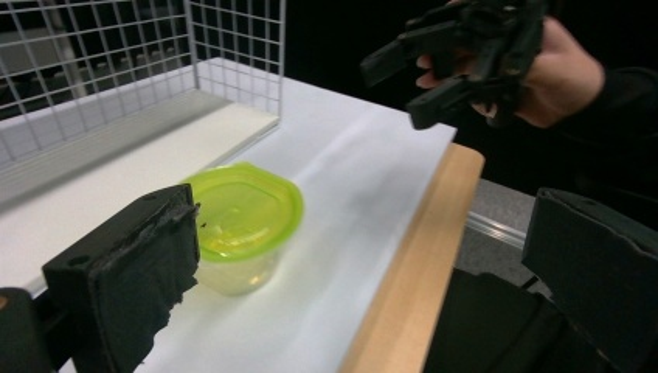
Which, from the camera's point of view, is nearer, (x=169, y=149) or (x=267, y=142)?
(x=169, y=149)

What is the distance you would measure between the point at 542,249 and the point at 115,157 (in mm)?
403

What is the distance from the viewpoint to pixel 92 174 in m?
0.338

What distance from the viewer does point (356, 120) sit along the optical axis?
54.1cm

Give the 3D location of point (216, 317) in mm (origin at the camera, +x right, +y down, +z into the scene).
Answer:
(-83, 97, 248)

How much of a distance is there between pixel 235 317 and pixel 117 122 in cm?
31.9

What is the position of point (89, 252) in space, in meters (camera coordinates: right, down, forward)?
(-0.041, 0.011, 0.057)

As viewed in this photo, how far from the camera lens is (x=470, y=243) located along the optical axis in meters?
1.262

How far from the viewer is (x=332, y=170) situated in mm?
422

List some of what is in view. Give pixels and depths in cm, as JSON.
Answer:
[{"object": "tub", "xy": [242, 226], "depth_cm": 24.8}]

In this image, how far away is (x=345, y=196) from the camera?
1.251 ft

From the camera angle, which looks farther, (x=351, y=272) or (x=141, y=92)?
(x=141, y=92)

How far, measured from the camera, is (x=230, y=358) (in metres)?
0.226

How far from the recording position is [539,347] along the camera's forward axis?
32.1cm

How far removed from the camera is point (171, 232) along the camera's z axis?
76 mm

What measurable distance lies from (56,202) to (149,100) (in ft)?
0.803

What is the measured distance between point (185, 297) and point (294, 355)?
94 millimetres

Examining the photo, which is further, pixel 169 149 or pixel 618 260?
pixel 169 149
